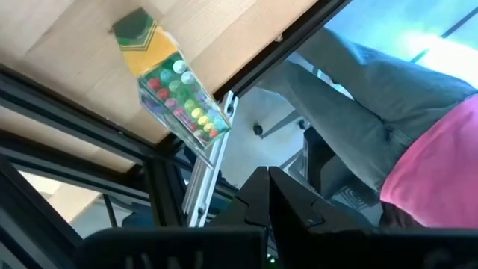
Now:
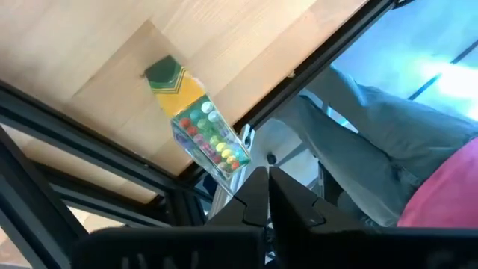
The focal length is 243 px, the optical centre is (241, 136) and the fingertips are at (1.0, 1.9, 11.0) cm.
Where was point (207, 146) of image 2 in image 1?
[181, 111]
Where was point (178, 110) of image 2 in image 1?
[145, 69]
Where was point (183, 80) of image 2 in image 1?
[154, 35]
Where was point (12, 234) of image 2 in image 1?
out of view
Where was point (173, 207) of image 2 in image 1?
[152, 176]
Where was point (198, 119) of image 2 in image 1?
[169, 81]
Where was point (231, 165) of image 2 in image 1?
[209, 133]
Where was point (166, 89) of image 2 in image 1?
[135, 46]
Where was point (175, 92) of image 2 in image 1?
[144, 49]
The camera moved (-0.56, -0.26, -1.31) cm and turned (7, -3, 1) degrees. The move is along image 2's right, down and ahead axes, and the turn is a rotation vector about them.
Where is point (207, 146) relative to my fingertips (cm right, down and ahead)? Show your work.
Match in image 1: (181, 111)
Lens distortion: small
With the camera's turn undone = (181, 111) rotated by (-7, 3, -1) degrees = (194, 142)
Shift in x = 194 − 207 = -13 px
Pixels from centre = 194 − 241 = -47 px
Depth = (focal length × move right − pixels from centre × move ahead) / shift = (243 × (-0.56) − (-47) × (-1.31)) / (-13) = (-136.08 − 61.57) / (-13) = -197.65 / (-13) = 15.2 cm
Right of the camera = (x − centre x) × depth / focal length = (207 − 241) × 15.2 / 243 = -2.1 cm
Down from the camera = (y − centre y) × depth / focal length = (146 − 136) × 15.2 / 243 = 0.6 cm
Offset = (right, down, depth) − fingertips = (-2.1, 0.6, 15.2) − (1.0, 1.9, 11.0) = (-3.1, -1.3, 4.2) cm
Would closing now pinch that exact spot? no
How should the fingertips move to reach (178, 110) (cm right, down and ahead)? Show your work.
Match in image 1: (145, 69)
Lens distortion: small
With the camera's turn undone = (145, 69) rotated by (-7, 3, -1) degrees = (161, 102)
Shift in x = 161 − 178 = -17 px
Pixels from centre = 161 − 241 = -80 px
Depth = (focal length × move right − pixels from centre × move ahead) / shift = (243 × (-0.56) − (-80) × (-1.31)) / (-17) = (-136.08 − 104.8) / (-17) = -240.88 / (-17) = 14.2 cm
Right of the camera = (x − centre x) × depth / focal length = (178 − 241) × 14.2 / 243 = -3.7 cm
Down from the camera = (y − centre y) × depth / focal length = (110 − 136) × 14.2 / 243 = -1.5 cm
Offset = (right, down, depth) − fingertips = (-3.7, -1.5, 14.2) − (1.0, 1.9, 11.0) = (-4.7, -3.4, 3.2) cm
Would closing now pinch that exact spot? no
